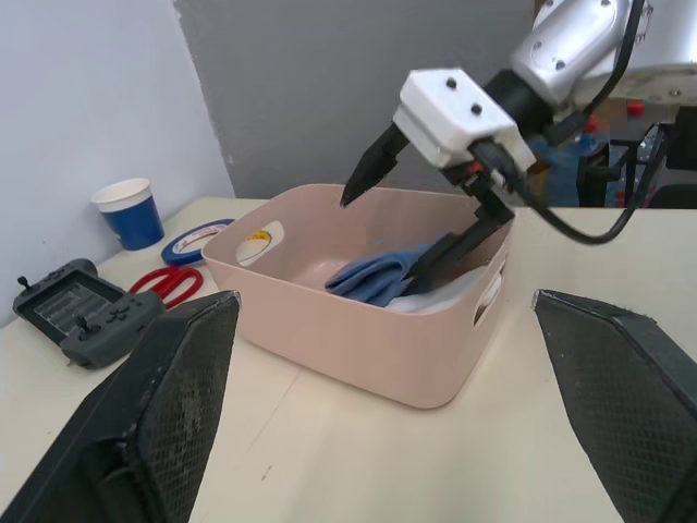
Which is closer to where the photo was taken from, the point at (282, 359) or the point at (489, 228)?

The point at (489, 228)

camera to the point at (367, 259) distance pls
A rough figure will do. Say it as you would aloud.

Thirty-seven centimetres

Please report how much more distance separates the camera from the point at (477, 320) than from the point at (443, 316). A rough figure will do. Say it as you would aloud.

Five centimetres

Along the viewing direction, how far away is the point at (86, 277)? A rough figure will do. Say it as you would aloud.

Fifty-three centimetres

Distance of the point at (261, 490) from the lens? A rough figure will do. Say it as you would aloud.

Twenty-seven centimetres

